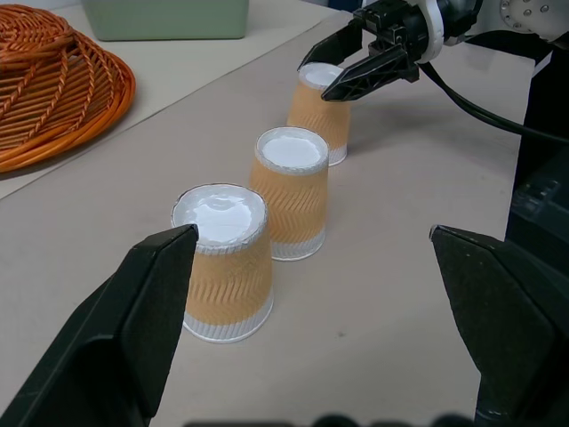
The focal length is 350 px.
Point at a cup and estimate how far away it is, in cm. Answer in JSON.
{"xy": [229, 294], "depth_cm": 19.3}
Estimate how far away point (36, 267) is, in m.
0.248
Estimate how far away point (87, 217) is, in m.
0.285
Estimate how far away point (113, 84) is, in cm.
38.0
